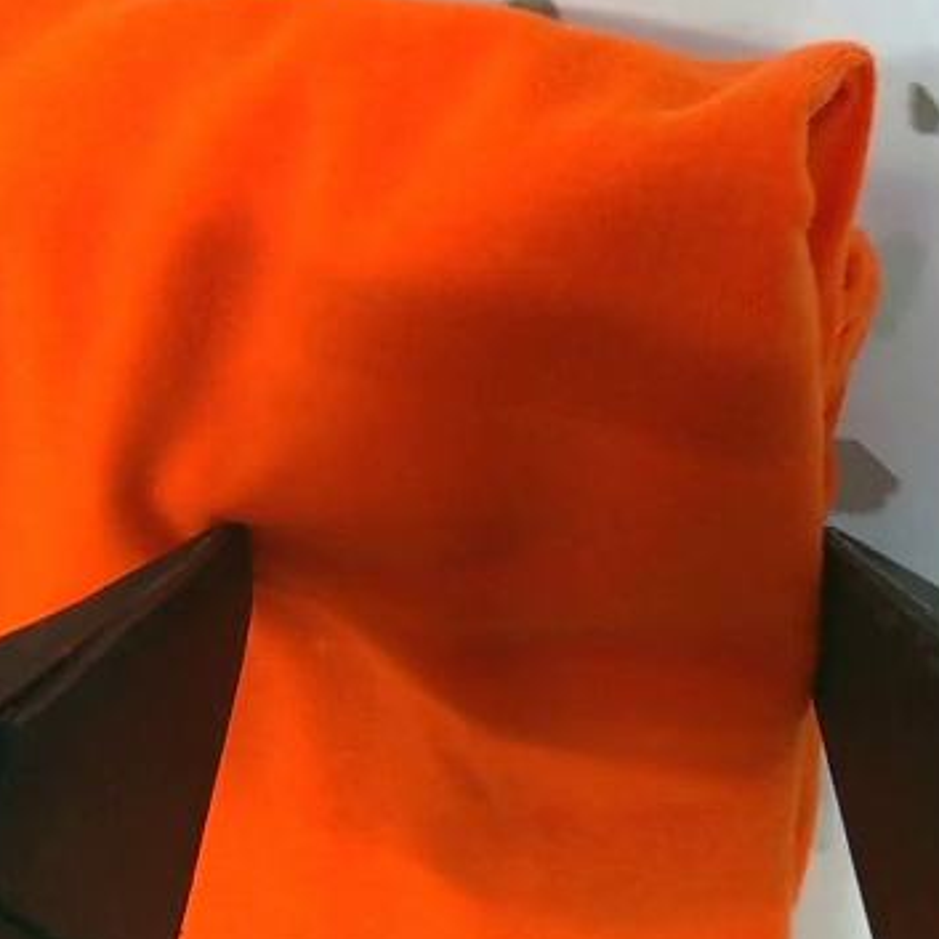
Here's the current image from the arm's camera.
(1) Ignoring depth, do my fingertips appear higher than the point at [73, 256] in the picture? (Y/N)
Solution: N
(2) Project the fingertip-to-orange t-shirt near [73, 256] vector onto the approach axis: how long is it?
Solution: 0.020 m
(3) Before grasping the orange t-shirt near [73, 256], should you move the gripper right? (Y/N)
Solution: N
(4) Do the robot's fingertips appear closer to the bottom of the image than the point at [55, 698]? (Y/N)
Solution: N
